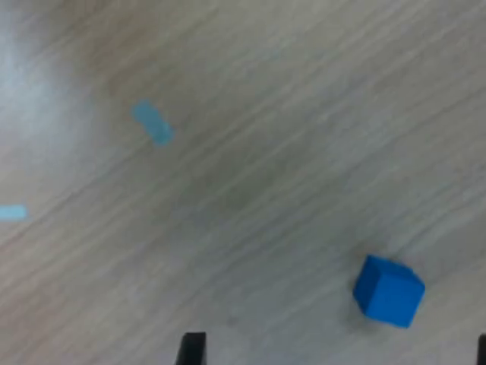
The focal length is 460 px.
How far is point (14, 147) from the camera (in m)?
0.242
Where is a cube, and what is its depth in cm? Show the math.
Pixel: (389, 290)
Edge pixels: (358, 280), (418, 304)
Size in the image = sqrt((418 - 358)**2 + (304 - 280)**2) = 65 px
Real size ~ 3.4 cm
Distance = focal length * real size / size in the image = 460 * 3.4 / 65 = 24.1 cm
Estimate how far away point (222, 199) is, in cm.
25.4
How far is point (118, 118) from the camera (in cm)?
24.1
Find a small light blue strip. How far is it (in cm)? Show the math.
Pixel: (146, 114)
Edge pixels: (137, 104), (168, 141)
Size in the image = sqrt((168 - 137)**2 + (141 - 104)**2) = 48 px
Real size ~ 2.5 cm
Distance = focal length * real size / size in the image = 460 * 2.5 / 48 = 24.0 cm
